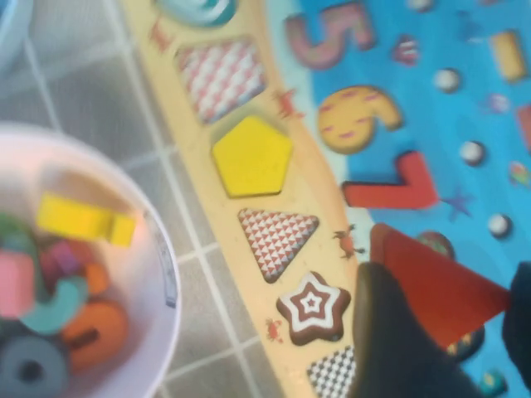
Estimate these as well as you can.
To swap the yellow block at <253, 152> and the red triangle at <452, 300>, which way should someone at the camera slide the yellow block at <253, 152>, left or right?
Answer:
Right.
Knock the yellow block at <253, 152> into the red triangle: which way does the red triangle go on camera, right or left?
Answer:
Right.
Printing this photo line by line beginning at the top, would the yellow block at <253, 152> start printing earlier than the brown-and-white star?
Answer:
Yes.
